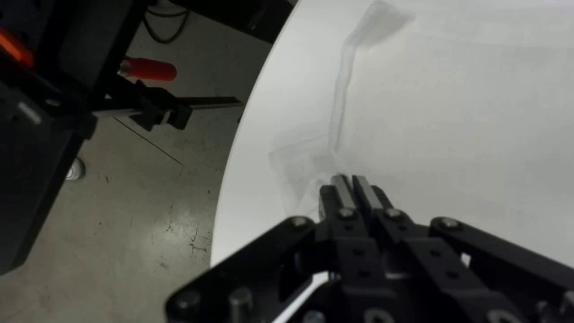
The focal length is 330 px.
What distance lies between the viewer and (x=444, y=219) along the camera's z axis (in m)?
0.12

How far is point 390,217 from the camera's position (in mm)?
128

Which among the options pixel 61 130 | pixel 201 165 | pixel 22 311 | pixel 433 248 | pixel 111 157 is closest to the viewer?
pixel 433 248

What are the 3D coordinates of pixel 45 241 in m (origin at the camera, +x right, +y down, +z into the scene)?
(-1.075, 0.352, 1.463)

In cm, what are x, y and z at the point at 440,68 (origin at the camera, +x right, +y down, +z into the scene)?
(9.8, -6.1, 21.2)

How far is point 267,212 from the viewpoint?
10.60 inches

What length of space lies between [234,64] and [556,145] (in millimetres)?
933

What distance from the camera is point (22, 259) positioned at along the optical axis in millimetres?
294

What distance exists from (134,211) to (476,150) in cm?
129.1

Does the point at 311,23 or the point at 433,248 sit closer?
the point at 433,248

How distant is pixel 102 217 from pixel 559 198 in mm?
1462

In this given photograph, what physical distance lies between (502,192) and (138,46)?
1.18 metres

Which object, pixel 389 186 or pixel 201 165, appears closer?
pixel 389 186

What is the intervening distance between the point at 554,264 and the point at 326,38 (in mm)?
182

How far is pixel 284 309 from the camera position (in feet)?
0.37

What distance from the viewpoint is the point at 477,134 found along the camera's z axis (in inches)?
8.39

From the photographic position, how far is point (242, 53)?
3.305 ft

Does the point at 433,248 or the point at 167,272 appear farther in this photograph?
the point at 167,272

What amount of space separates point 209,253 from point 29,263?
97.4 cm

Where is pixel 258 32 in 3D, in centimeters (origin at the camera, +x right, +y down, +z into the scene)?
(-5.0, -21.9, 55.2)

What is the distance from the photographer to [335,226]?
0.12 meters

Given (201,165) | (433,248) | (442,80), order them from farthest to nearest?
(201,165) → (442,80) → (433,248)

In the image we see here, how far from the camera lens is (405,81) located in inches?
8.64
